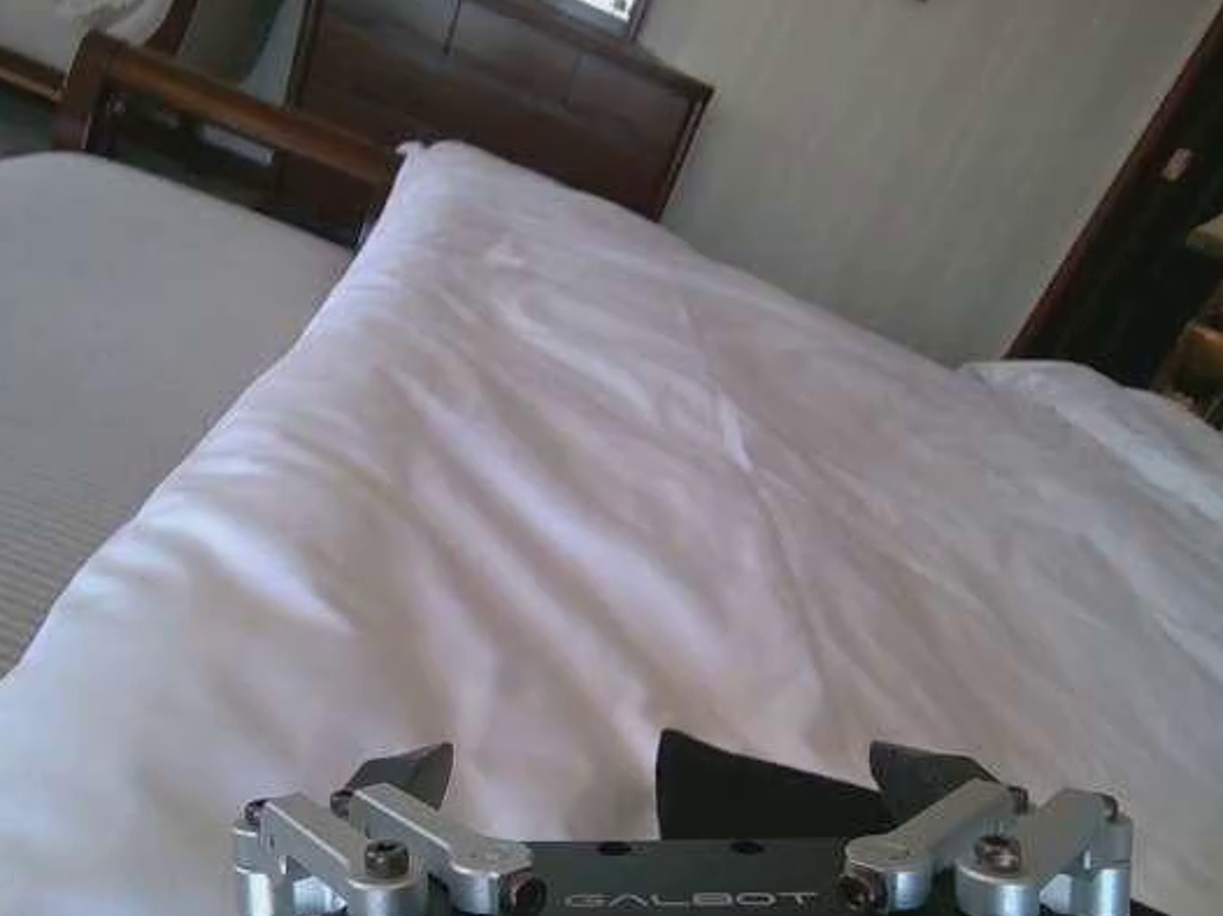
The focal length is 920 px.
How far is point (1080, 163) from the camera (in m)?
3.298
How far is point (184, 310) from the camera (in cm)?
93.0
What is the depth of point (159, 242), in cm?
105.7
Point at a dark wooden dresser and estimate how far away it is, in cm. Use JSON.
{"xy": [482, 63], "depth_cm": 260.0}
